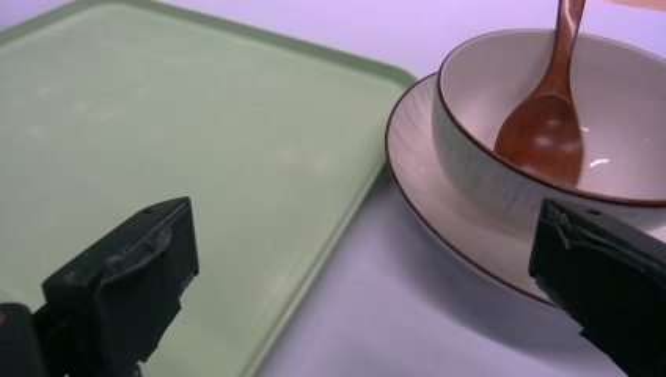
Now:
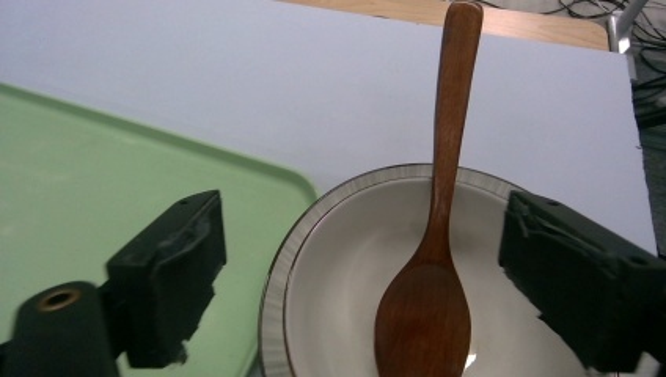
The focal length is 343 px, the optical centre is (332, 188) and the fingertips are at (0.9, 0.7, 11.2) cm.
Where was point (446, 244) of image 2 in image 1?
[570, 79]
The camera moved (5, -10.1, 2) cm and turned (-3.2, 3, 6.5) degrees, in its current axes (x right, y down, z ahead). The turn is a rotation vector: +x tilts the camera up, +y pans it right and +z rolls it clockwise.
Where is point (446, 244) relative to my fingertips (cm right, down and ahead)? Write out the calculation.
Match in image 1: (570, 79)
Lens distortion: small
Corrected for the turn = (570, 79) rotated by (3.2, -3, -6.5) degrees = (534, 36)
Parallax in y = 36 − 244 = -208 px
Pixels from centre = 36 − 188 = -152 px
Depth = (focal length × move down − pixels from centre × move ahead) ÷ parallax = (343 × (-10.1) − (-152) × 2) ÷ (-208) = (-3464.3 − (-304)) ÷ (-208) = -3160.3 ÷ (-208) = 15.2 cm
Right of the camera = (x − centre x) × depth ÷ focal length = (446 − 332) × 15.2 ÷ 343 = 5.1 cm
Down from the camera = (y − centre y) × depth ÷ focal length = (244 − 188) × 15.2 ÷ 343 = 2.5 cm
From the fingertips = (right, down, depth) − fingertips = (5.1, 2.5, 15.2) − (0.9, 0.7, 11.2) = (4.2, 1.8, 4.0) cm
Between the fingers? no
